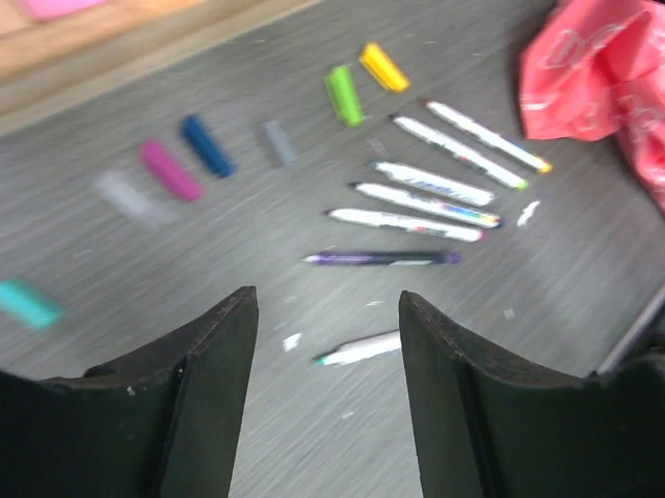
Is the whole white-barrelled marker pen at pixel (370,218) beyond where the jaws end up after a 30cm advance along their pointing direction? Yes or no?

no

What side-to-side motion aligns the claw with the whole white-barrelled marker pen at pixel (370,218)? Use centimeters.

2.8 to the right

Please report the distance between the fingertips and the small yellow pen cap at pixel (377,62). Use centimeters. Digits only.

22.1

